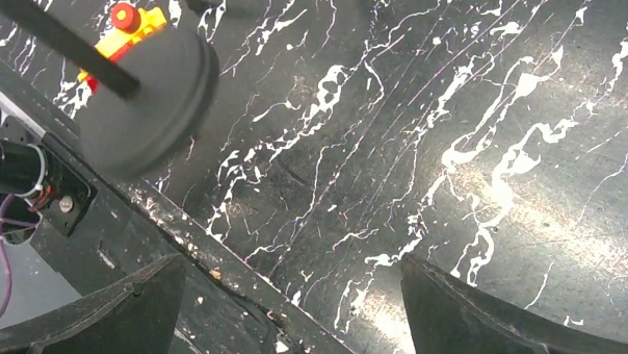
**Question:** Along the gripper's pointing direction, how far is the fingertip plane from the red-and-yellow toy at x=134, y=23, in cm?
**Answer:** 31.8 cm along the approach axis.

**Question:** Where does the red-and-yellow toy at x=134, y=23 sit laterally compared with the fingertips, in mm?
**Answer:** I'd say 159 mm left.

